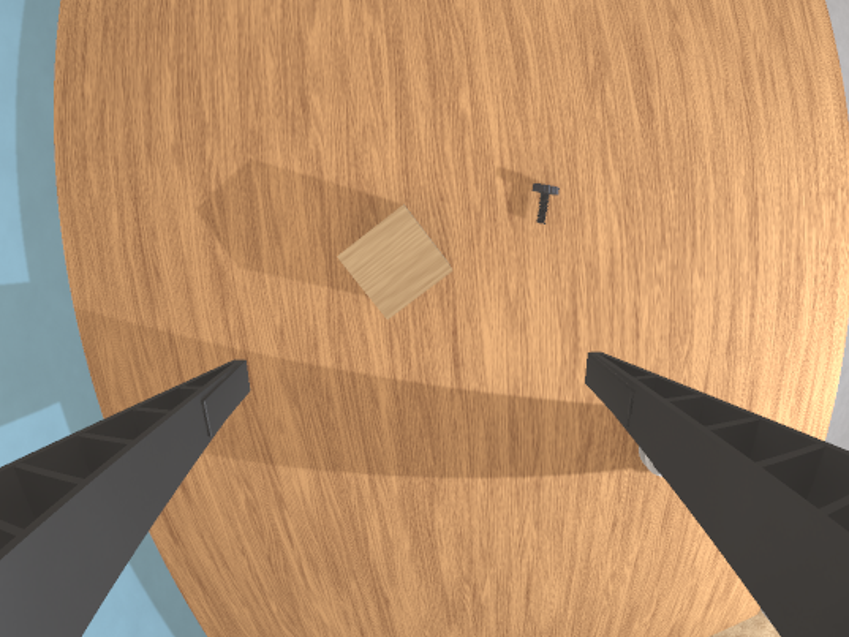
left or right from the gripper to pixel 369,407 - left
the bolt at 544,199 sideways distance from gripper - right: 12 cm
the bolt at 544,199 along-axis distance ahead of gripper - 26 cm
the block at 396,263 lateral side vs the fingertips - left
